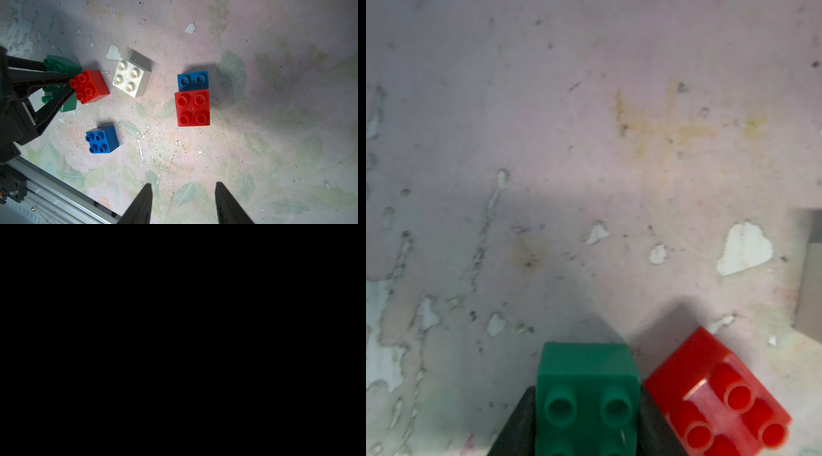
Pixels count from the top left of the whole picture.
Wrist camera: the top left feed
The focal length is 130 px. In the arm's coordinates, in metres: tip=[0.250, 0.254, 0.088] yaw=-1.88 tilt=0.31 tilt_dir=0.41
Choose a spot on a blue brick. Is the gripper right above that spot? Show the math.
Blue brick: at (101, 139)
Where the gripper would land: (192, 141)
Gap right in the image ~ -0.122 m
Gap up in the image ~ 0.001 m
Image right, in the arm's axes = (cos(yaw), sin(yaw)) = (cos(-1.88), sin(-1.88)) = (-0.304, -0.953)
Image up, in the arm's axes = (-sin(yaw), cos(yaw)) = (0.953, -0.304)
Move = gap right * image right + gap up * image up = -0.122 * (-0.304, -0.953) + 0.001 * (0.953, -0.304) = (0.038, 0.116) m
New position = tip + move = (0.250, 0.254) + (0.038, 0.116) = (0.288, 0.370) m
Length of the move = sqrt(0.038**2 + 0.116**2) = 0.122 m
Lined up (within 0.02 m)? 0.122 >= 0.02, so no
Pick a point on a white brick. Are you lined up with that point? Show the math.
White brick: at (131, 78)
Where the gripper would land: (192, 141)
Gap right in the image ~ -0.067 m
Gap up in the image ~ 0.076 m
Image right, in the arm's axes = (cos(yaw), sin(yaw)) = (cos(-1.88), sin(-1.88)) = (-0.304, -0.953)
Image up, in the arm's axes = (-sin(yaw), cos(yaw)) = (0.953, -0.304)
Move = gap right * image right + gap up * image up = -0.067 * (-0.304, -0.953) + 0.076 * (0.953, -0.304) = (0.093, 0.041) m
New position = tip + move = (0.250, 0.254) + (0.093, 0.041) = (0.343, 0.295) m
Length of the move = sqrt(0.093**2 + 0.041**2) = 0.102 m
Lined up (within 0.02 m)? 0.102 >= 0.02, so no
